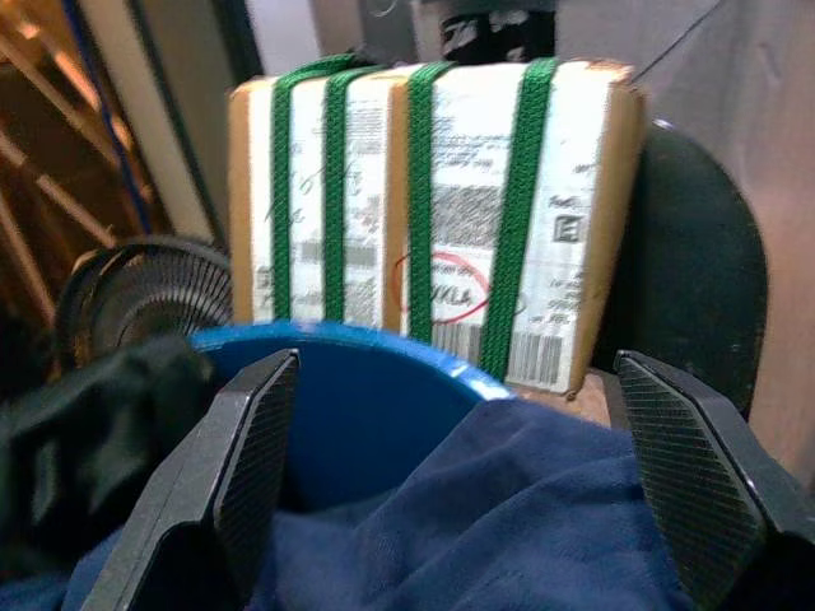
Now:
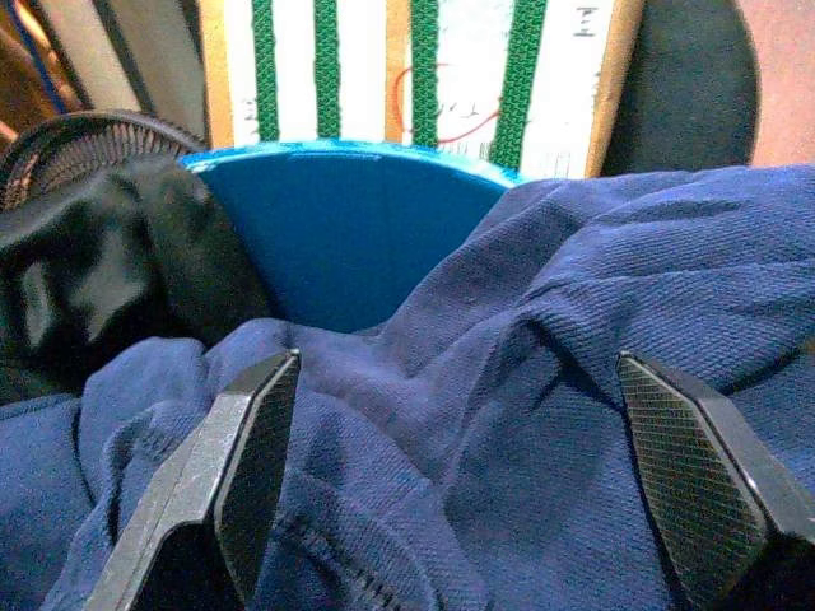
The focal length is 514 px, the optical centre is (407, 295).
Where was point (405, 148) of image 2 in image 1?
[395, 339]
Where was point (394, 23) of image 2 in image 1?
[394, 216]
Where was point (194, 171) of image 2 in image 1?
[204, 348]
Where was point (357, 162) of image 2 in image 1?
[350, 347]
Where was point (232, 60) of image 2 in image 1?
[255, 233]
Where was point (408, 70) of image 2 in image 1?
[405, 257]
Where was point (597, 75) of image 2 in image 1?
[581, 277]
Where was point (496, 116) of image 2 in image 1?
[486, 305]
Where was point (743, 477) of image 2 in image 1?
on the gripper
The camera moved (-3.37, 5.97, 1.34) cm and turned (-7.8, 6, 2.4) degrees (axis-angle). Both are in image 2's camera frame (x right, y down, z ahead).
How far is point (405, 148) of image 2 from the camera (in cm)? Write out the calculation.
Match in image 1: (395, 339)
Lens distortion: small
With the camera's turn undone = (395, 339) rotated by (7.8, -6, -2.4) degrees = (341, 271)
Disparity in y = 271 - 148 = 123 px
Pixels from centre = 271 - 295 = -24 px
Depth = (focal length * move down - pixels from centre * move ahead) / disparity = (514 * 5.97 - (-24) * 1.34) / 123 = (3068.58 - (-32.16)) / 123 = 3100.74 / 123 = 25.2 cm
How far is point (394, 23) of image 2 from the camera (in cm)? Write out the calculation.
Match in image 1: (394, 216)
Lens distortion: small
With the camera's turn undone = (394, 216) rotated by (7.8, -6, -2.4) degrees = (334, 143)
Disparity in y = 143 - 23 = 120 px
Pixels from centre = 143 - 295 = -152 px
Depth = (focal length * move down - pixels from centre * move ahead) / disparity = (514 * 5.97 - (-152) * 1.34) / 120 = (3068.58 - (-203.68)) / 120 = 3272.26 / 120 = 27.3 cm
